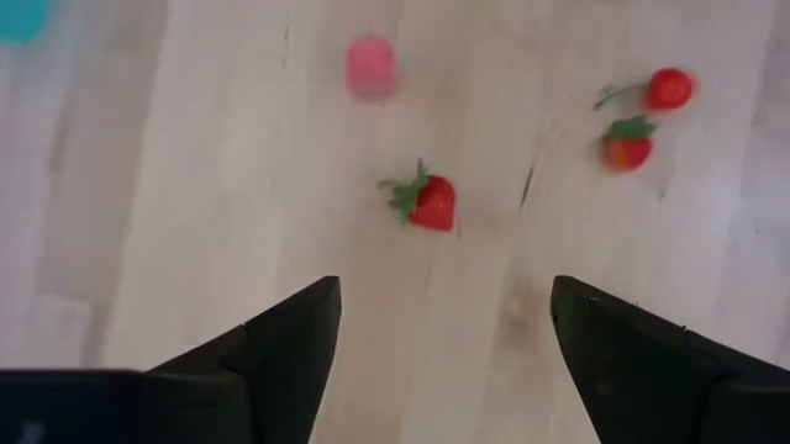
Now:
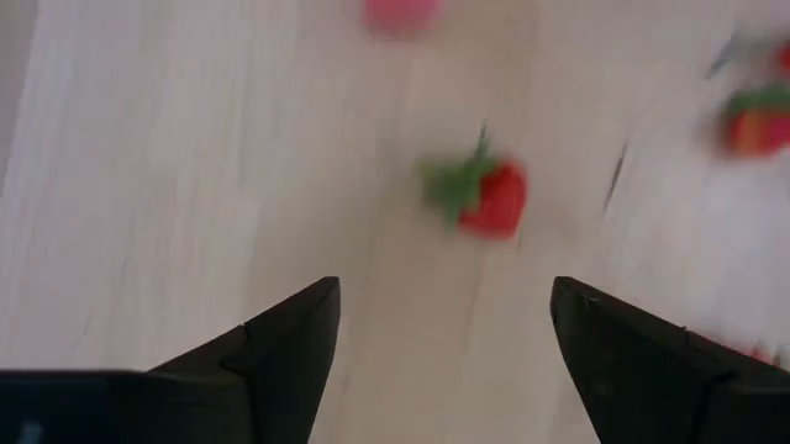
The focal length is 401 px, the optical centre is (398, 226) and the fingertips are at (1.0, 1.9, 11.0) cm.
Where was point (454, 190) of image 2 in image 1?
[407, 199]
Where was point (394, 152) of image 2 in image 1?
[367, 175]
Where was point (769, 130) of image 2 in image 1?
[631, 152]
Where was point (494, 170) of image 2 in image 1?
[427, 184]
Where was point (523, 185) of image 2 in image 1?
[453, 193]
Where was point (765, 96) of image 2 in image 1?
[626, 127]
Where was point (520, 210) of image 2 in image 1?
[452, 210]
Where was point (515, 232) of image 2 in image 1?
[452, 226]
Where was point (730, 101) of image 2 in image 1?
[610, 128]
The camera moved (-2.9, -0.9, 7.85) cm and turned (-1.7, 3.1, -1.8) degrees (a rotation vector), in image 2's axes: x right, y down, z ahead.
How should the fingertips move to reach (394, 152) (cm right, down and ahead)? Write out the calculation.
In image 1: (367, 175)
Lens distortion: small
With the camera's turn undone = (367, 175) rotated by (1.7, -3.1, 1.8) degrees = (347, 161)
Disparity in x = 347 - 394 = -47 px
Pixels from centre = 347 - 398 = -51 px
Depth = (focal length * move right - pixels from centre * move ahead) / disparity = (401 * (-2.9) - (-51) * 7.85) / (-47) = (-1162.9 - (-400.35)) / (-47) = -762.55 / (-47) = 16.2 cm
Right of the camera = (x - centre x) * depth / focal length = (394 - 398) * 16.2 / 401 = -0.2 cm
Down from the camera = (y - centre y) * depth / focal length = (152 - 226) * 16.2 / 401 = -3.0 cm
From the fingertips = (right, down, depth) - fingertips = (-0.2, -3.0, 16.2) - (1.0, 1.9, 11.0) = (-1.2, -4.9, 5.2) cm
If I closed now, would that point be between the fingertips? no
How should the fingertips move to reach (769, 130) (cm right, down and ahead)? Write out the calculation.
In image 1: (631, 152)
Lens distortion: small
With the camera's turn undone = (631, 152) rotated by (1.7, -3.1, 1.8) degrees = (606, 149)
Disparity in x = 606 - 769 = -163 px
Pixels from centre = 606 - 398 = 208 px
Depth = (focal length * move right - pixels from centre * move ahead) / disparity = (401 * (-2.9) - 208 * 7.85) / (-163) = (-1162.9 - 1632.8) / (-163) = -2795.7 / (-163) = 17.2 cm
Right of the camera: about 16.1 cm
Down from the camera: about -4.2 cm
From the fingertips = (right, down, depth) - fingertips = (16.1, -4.2, 17.2) - (1.0, 1.9, 11.0) = (15.1, -6.1, 6.2) cm
If I closed now, would that point be between the fingertips? no
